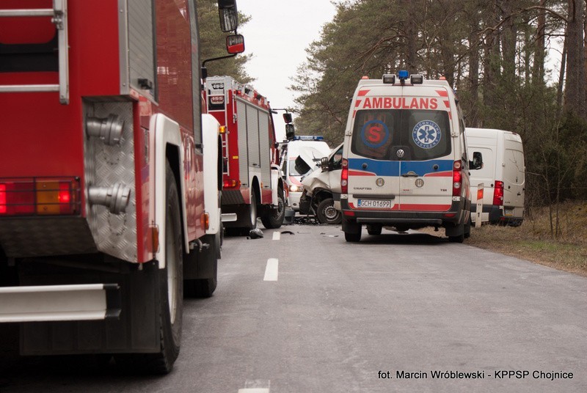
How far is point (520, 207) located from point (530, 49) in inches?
179

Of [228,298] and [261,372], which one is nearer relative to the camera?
[261,372]

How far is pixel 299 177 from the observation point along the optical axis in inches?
1118

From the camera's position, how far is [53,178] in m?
4.04

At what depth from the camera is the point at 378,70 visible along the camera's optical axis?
133 ft

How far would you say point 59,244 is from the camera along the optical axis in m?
4.28

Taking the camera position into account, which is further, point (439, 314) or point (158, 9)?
point (439, 314)

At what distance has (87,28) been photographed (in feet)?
13.6

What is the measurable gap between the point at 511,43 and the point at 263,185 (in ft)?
30.2

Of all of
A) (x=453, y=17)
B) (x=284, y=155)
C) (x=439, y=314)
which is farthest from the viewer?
(x=453, y=17)

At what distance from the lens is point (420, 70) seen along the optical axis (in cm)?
4175

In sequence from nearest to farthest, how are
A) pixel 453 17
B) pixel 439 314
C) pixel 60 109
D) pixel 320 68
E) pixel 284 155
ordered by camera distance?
1. pixel 60 109
2. pixel 439 314
3. pixel 284 155
4. pixel 453 17
5. pixel 320 68

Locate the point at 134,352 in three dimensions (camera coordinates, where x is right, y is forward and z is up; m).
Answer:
(-0.91, 4.93, -0.89)

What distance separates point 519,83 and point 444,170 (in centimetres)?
808

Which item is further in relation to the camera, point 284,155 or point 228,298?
point 284,155

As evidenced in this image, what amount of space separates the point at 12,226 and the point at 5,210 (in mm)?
93

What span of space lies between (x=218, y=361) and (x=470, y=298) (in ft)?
12.3

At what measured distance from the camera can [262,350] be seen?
6.27 m

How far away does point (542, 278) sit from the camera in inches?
424

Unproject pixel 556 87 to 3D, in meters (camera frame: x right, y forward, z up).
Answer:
(7.82, 25.69, 3.24)

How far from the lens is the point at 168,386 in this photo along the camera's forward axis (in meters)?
5.23

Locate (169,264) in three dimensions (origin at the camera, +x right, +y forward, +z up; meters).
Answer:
(-0.83, 5.75, -0.45)

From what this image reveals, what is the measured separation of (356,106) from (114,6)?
12430 mm
